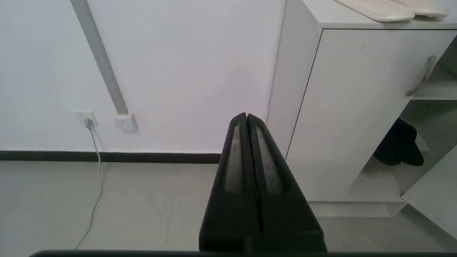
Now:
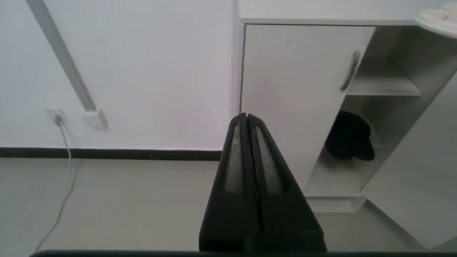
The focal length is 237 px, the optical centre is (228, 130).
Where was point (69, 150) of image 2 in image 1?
[99, 154]
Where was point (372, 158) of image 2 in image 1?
[422, 163]
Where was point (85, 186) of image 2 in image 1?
[115, 190]
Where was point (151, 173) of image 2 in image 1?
[181, 176]
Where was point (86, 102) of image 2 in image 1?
[119, 105]
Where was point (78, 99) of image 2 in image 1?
[111, 103]
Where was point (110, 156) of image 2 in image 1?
[138, 160]
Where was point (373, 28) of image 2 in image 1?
[456, 33]
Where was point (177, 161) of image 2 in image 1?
[206, 164]
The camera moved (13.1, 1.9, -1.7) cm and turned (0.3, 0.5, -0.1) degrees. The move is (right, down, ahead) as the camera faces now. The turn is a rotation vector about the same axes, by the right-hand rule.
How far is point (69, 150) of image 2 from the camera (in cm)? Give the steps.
Same point in image 1: (99, 154)
Lens distortion: small
Corrected for the turn = (99, 154) rotated by (-0.3, -0.5, 0.1) degrees = (96, 155)
Parallax in x = 96 - 69 = 27 px
Pixels from centre = 96 - 228 = -132 px
Depth = (focal length × move right - pixels from centre × move ahead) / parallax = (237 × 13.1 - (-132) × (-1.7)) / 27 = (3104.7 - 224.4) / 27 = 2880.3 / 27 = 106.7 cm
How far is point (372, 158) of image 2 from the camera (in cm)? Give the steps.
Same point in image 1: (422, 163)
Lens distortion: small
Corrected for the turn = (422, 163) rotated by (-0.3, -0.5, 0.1) degrees = (419, 164)
Parallax in x = 419 - 372 = 47 px
Pixels from centre = 419 - 228 = 191 px
Depth = (focal length × move right - pixels from centre × move ahead) / parallax = (237 × 13.1 - 191 × (-1.7)) / 47 = (3104.7 - (-324.7)) / 47 = 3429.4 / 47 = 73.0 cm
